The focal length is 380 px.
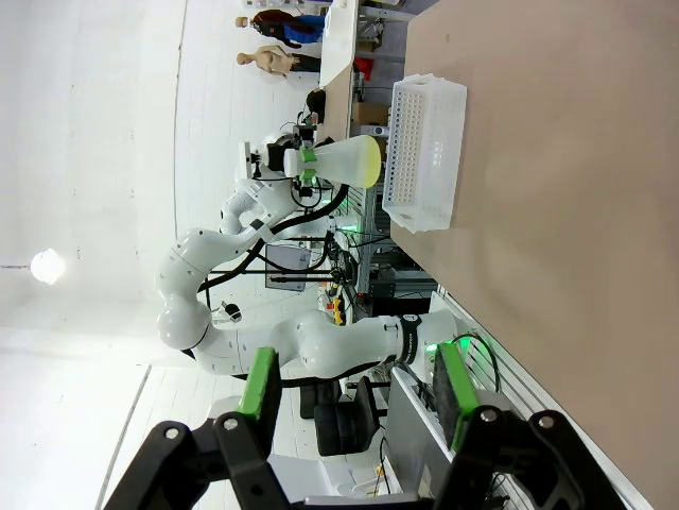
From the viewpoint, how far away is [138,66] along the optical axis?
136.31 inches

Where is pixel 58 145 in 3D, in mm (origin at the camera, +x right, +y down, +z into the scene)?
(-3302, -1357, 3474)

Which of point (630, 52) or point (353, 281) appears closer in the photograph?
point (630, 52)

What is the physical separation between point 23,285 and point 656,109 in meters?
5.745

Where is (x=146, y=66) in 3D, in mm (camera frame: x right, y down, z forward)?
(-2158, -2154, 3489)

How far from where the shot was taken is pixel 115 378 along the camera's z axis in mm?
3222

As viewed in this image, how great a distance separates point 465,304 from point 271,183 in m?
0.491

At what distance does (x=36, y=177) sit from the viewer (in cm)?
349.8

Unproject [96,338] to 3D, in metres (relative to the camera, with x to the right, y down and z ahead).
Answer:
(-2.817, 0.877, 3.718)

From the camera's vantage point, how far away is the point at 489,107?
1.797 feet

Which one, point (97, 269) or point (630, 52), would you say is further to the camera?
point (97, 269)

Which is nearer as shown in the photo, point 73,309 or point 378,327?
point 378,327

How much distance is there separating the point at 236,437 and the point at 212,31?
4.539m

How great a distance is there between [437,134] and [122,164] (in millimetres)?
4227

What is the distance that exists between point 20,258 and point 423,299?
4.821 m

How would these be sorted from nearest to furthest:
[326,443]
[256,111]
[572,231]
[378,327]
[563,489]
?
1. [563,489]
2. [572,231]
3. [378,327]
4. [326,443]
5. [256,111]

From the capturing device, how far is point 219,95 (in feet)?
12.551

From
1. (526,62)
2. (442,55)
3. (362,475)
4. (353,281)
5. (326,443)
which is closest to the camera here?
(526,62)

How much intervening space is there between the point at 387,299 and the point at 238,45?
331.3 centimetres

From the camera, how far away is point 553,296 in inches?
16.69

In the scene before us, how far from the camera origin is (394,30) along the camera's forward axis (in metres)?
3.211

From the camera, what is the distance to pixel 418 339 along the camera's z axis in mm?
891

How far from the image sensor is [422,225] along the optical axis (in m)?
0.680
